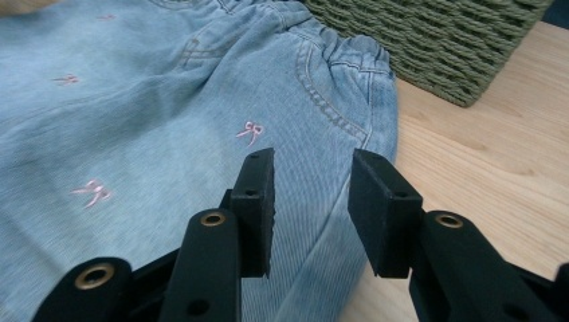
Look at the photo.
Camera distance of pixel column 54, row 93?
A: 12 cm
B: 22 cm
B
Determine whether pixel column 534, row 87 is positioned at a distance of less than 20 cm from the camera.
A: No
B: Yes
A
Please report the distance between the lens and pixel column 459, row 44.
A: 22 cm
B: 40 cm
A
